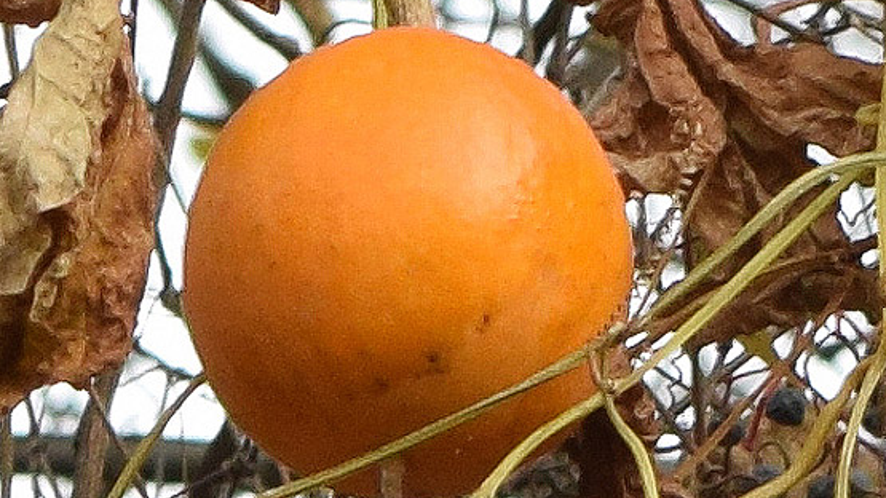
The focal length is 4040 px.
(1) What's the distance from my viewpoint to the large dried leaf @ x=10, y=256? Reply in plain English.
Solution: In this image, the depth of the large dried leaf @ x=10, y=256 is roughly 940 millimetres.
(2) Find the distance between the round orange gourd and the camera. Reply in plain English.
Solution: The round orange gourd is at a depth of 974 millimetres.
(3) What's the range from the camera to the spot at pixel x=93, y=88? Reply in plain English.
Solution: The spot at pixel x=93, y=88 sits 956 millimetres from the camera.
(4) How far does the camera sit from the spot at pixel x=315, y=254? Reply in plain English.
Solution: In this image, the depth of the spot at pixel x=315, y=254 is roughly 975 millimetres.
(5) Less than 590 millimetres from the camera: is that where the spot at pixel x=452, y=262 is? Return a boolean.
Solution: False
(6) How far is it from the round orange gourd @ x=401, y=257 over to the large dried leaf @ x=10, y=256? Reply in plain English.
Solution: The round orange gourd @ x=401, y=257 and the large dried leaf @ x=10, y=256 are 97 millimetres apart.
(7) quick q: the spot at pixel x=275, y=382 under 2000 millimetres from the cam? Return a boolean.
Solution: True
